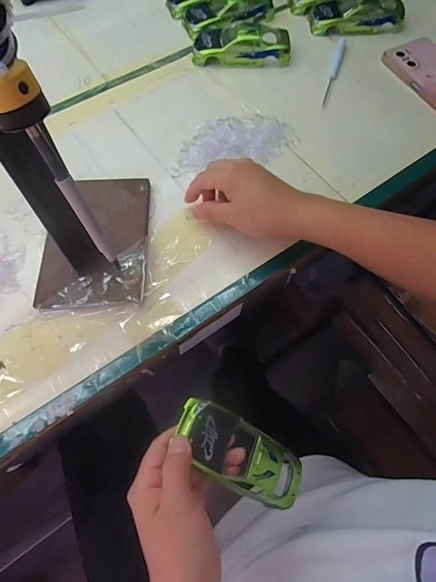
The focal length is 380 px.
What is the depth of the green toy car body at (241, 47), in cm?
49.7
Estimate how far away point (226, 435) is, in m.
0.298
